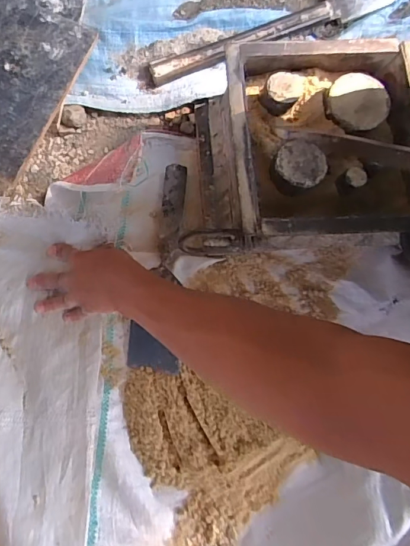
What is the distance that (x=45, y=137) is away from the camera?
22.15 inches

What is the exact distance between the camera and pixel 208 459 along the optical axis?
0.539 m

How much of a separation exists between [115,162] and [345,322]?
0.367 meters

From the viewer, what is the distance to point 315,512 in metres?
0.564

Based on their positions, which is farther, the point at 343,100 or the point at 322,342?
the point at 343,100

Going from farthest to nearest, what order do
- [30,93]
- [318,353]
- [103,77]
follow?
[103,77], [30,93], [318,353]

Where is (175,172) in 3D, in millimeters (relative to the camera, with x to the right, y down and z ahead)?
(-42, -141, 561)

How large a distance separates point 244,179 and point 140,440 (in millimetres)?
334

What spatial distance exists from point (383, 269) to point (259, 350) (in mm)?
386

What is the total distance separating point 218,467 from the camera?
0.541 meters

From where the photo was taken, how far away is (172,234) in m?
0.554

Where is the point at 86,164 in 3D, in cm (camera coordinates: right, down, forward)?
(-17.1, -15.7, 57.0)

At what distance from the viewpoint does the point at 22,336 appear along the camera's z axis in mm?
533

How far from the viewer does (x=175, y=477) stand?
1.795 feet

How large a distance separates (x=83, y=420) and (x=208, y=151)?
380mm

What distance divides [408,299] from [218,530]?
359mm

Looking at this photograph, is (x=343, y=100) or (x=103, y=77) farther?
(x=103, y=77)

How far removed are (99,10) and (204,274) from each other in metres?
0.418

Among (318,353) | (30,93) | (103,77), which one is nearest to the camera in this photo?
(318,353)

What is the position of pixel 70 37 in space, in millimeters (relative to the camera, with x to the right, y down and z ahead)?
(-184, -323, 516)

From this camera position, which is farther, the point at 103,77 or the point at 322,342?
the point at 103,77

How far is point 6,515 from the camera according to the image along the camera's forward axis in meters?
0.490

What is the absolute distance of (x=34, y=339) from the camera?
1.754 feet
